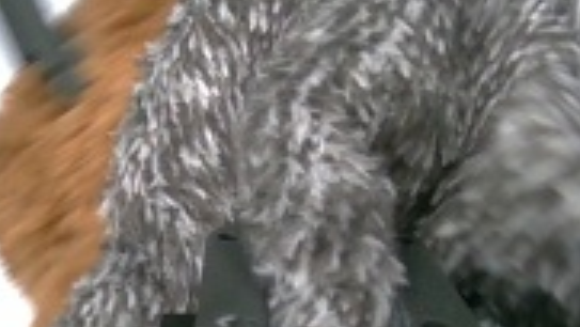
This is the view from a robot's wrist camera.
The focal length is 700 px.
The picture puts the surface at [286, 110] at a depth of 9.3 centimetres.
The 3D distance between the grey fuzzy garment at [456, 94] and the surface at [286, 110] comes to 2.4 centimetres.
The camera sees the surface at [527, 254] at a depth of 8.9 centimetres.
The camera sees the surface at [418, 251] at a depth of 9.3 centimetres.
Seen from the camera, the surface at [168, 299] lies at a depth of 9.9 centimetres.
